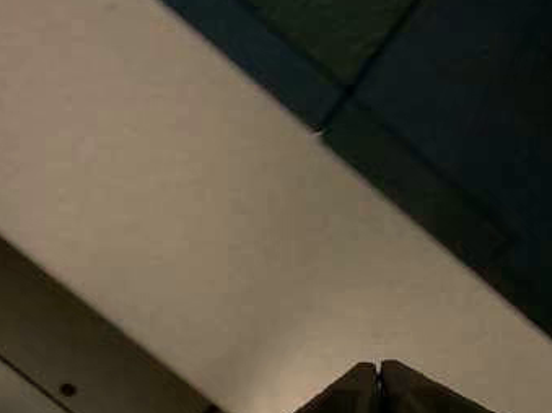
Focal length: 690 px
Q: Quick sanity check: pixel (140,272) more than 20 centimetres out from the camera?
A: yes
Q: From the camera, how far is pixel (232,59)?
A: From the lens, pixel (232,59) is about 12.6 centimetres away.
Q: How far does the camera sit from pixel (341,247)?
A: Pixel (341,247) appears at a camera distance of 22.7 centimetres.
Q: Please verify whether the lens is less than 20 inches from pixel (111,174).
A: yes
